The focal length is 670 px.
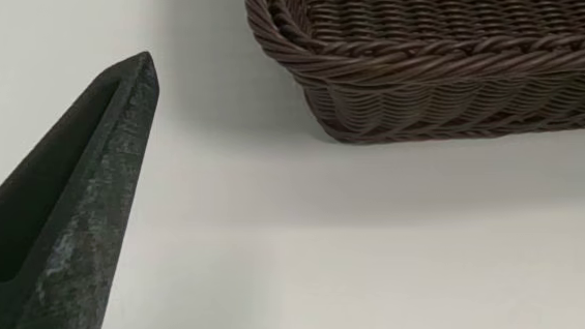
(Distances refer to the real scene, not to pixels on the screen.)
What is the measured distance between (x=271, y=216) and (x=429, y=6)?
17.0cm

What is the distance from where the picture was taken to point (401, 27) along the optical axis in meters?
0.39

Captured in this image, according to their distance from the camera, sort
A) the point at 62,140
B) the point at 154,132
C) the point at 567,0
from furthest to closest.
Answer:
the point at 567,0, the point at 154,132, the point at 62,140

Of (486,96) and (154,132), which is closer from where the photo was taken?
(486,96)

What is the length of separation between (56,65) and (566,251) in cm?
29.5

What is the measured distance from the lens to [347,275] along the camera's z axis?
1.030 feet

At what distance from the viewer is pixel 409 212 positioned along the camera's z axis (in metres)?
0.33

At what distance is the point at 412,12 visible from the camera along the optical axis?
1.318ft

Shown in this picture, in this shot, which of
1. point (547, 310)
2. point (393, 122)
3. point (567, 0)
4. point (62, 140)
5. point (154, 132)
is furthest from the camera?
point (567, 0)

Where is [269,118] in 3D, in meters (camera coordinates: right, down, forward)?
(-0.012, -0.026, 0.367)

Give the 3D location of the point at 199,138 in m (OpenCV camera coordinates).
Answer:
(-0.048, -0.015, 0.361)

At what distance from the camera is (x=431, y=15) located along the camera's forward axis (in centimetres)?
39.9

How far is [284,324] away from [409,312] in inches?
2.19

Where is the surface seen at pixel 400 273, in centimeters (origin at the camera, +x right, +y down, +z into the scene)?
(5.1, 5.0, 31.4)

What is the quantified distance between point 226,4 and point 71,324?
356 mm

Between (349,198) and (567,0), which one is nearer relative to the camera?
(349,198)

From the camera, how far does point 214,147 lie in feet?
1.17

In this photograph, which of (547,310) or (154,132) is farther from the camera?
(154,132)

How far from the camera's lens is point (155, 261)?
320 millimetres

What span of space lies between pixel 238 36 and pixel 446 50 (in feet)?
0.56

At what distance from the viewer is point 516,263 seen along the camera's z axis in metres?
0.32

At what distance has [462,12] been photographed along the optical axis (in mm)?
401

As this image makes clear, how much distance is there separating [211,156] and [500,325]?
0.16 m
